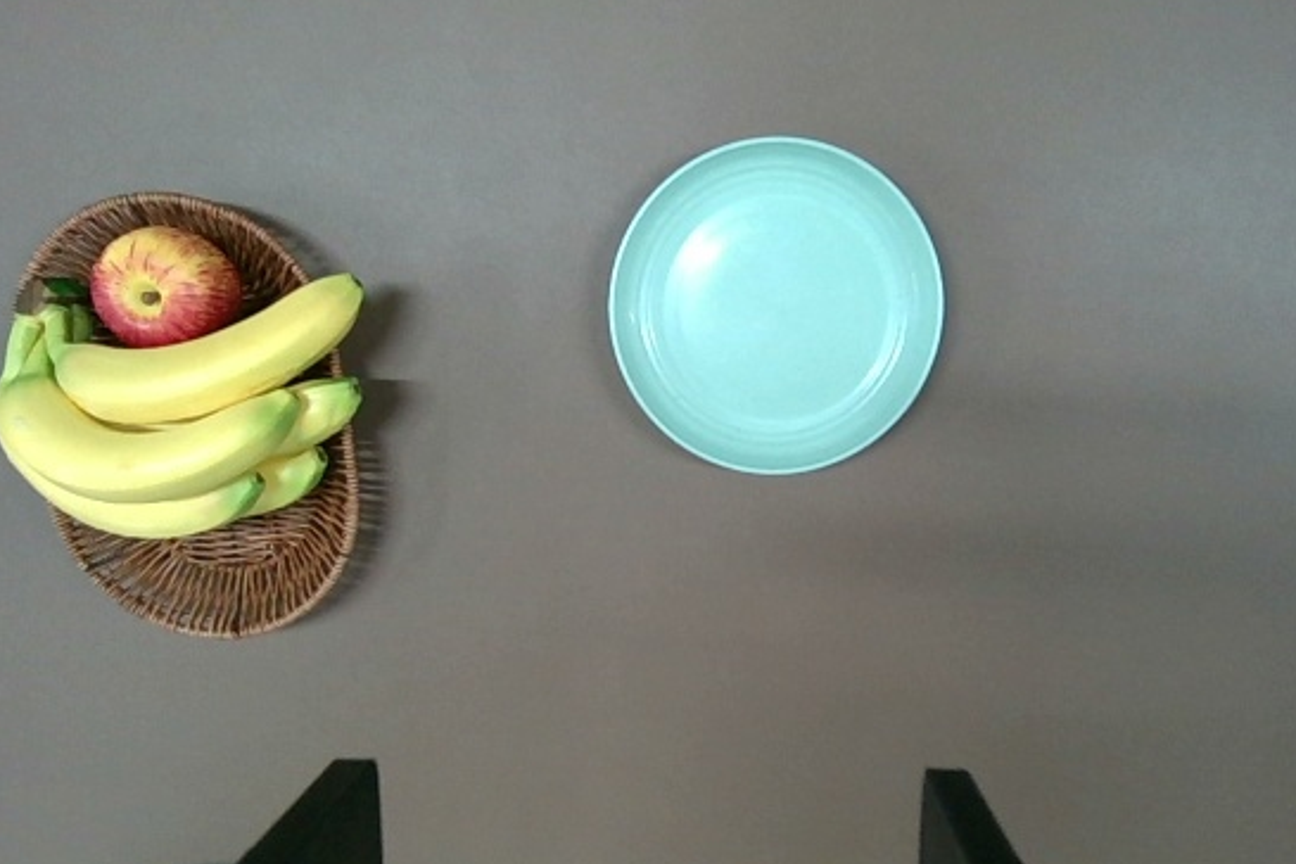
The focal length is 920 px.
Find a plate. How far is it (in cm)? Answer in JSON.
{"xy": [774, 297], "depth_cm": 56.5}
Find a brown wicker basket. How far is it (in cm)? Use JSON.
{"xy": [240, 580], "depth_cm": 60.9}
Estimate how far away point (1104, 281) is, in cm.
55.9
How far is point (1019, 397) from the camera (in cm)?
57.5
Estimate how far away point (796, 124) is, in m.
0.546
